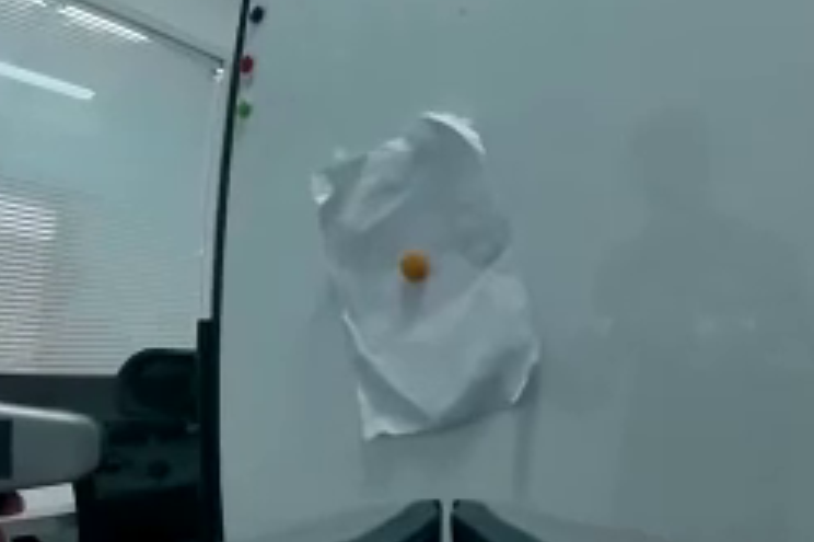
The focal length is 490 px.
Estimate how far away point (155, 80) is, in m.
1.823
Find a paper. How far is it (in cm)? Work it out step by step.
Position in the image: (441, 346)
Edge pixels: (397, 139), (457, 422)
Size in pixels = √((457 - 397)² + (422 - 139)²) = 289 px
Physical size ≈ 28.9 cm
Distance from the camera = focal length × physical size / size in pixels = 490 × 28.9 / 289 = 49.0 cm
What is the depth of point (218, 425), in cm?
62.7
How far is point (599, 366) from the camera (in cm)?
37.4
